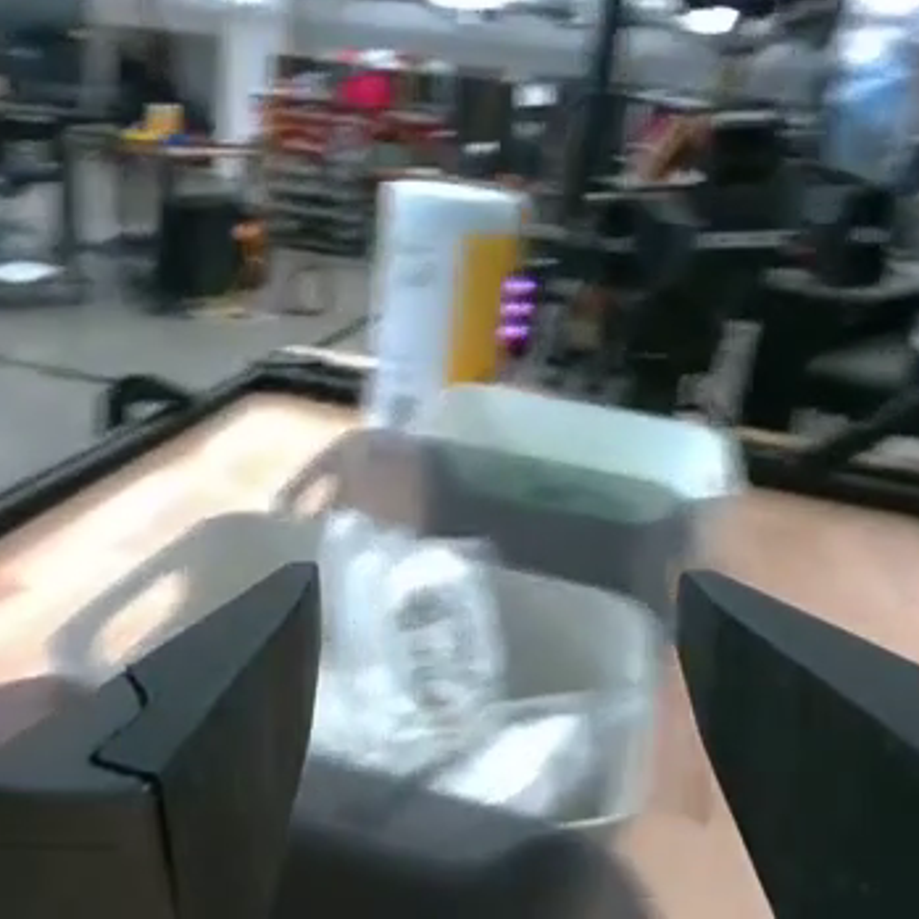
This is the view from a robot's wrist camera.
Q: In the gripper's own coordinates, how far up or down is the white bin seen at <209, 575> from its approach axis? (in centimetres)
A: down by 10.5 cm
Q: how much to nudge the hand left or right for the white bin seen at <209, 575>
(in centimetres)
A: left by 9.5 cm
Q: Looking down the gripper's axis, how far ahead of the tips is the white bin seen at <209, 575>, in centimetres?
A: 20.2 cm
